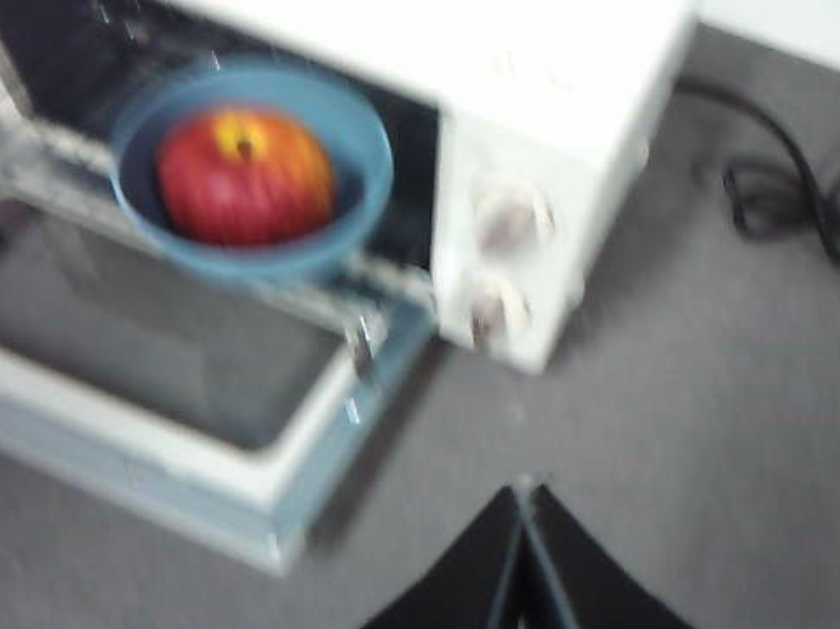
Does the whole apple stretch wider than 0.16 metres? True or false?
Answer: false
